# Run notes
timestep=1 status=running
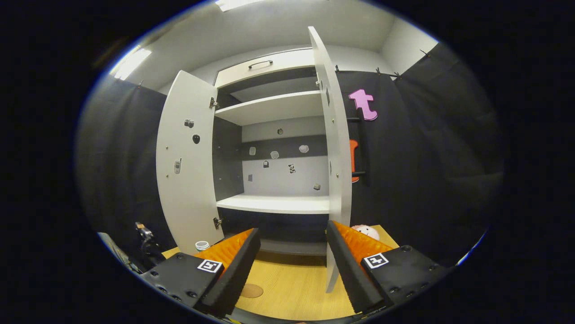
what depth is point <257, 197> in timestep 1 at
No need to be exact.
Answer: 71 cm.
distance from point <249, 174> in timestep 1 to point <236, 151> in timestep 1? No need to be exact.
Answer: 17 cm.
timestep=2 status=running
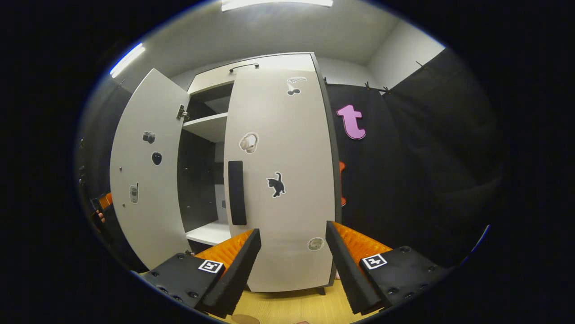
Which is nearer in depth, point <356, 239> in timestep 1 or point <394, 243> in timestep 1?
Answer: Point <356, 239> in timestep 1.
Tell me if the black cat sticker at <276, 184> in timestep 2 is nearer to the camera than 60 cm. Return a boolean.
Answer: True
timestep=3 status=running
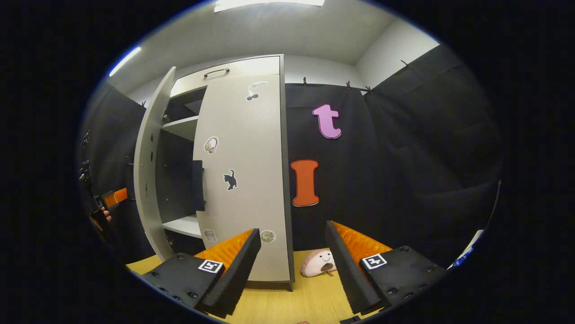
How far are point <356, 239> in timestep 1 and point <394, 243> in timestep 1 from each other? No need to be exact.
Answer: 80 cm.
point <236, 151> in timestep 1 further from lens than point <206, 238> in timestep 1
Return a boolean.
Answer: True
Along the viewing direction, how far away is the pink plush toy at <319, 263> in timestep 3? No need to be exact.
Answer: 52 cm.
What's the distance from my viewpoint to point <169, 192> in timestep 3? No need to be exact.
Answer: 46 cm.
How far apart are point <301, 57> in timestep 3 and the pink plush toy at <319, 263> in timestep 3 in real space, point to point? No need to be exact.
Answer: 249 cm.
